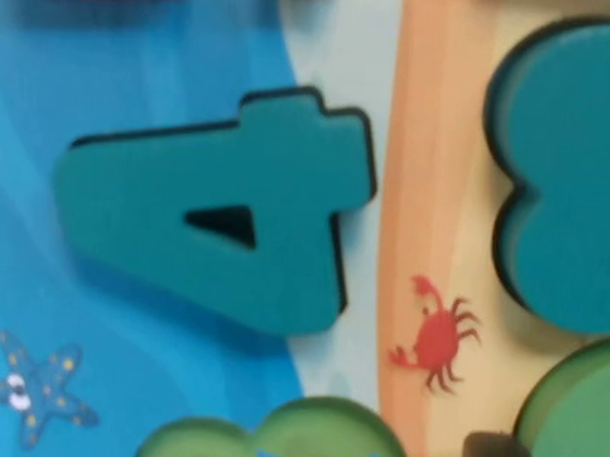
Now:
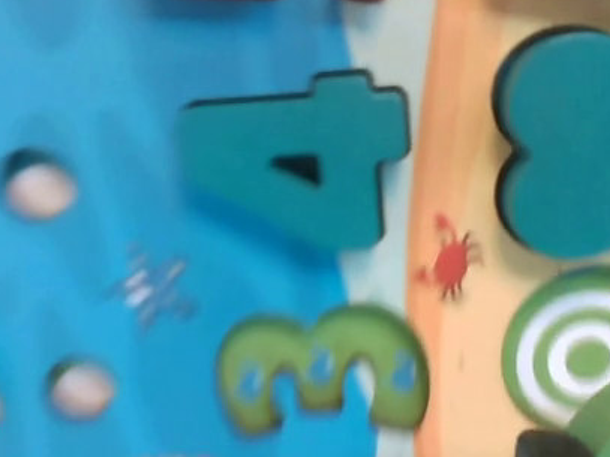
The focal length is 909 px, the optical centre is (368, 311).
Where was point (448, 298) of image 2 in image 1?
[435, 386]
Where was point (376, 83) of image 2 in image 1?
[328, 104]
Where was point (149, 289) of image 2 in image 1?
[32, 394]
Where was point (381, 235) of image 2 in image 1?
[342, 309]
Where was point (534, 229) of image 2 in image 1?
[549, 294]
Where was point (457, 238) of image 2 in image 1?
[444, 307]
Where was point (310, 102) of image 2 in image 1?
[237, 135]
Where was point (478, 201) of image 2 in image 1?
[470, 257]
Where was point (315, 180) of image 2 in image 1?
[249, 240]
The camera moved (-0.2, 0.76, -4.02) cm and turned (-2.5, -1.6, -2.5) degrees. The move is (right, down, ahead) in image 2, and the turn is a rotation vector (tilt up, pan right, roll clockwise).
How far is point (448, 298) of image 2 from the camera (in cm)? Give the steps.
In image 1: (435, 386)
Lens distortion: small
With the camera's turn undone = (435, 386) rotated by (2.5, 1.6, 2.5) degrees = (458, 350)
Parallax in y = 350 − 298 = 52 px
Pixels from centre = 350 − 311 = 39 px
Depth = (focal length × move down − pixels from centre × move ahead) / parallax = (909 × 0.76 − 39 × (-4.02)) / 52 = (690.84 − (-156.78)) / 52 = 847.62 / 52 = 16.3 cm
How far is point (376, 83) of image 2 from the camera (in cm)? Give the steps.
In image 1: (328, 104)
Lens distortion: small
With the camera's turn undone = (328, 104) rotated by (2.5, 1.6, 2.5) degrees = (363, 61)
Parallax in y = 61 − 83 = -22 px
Pixels from centre = 61 − 311 = -250 px
Depth = (focal length × move down − pixels from centre × move ahead) / parallax = (909 × 0.76 − (-250) × (-4.02)) / (-22) = (690.84 − 1005) / (-22) = -314.16 / (-22) = 14.3 cm
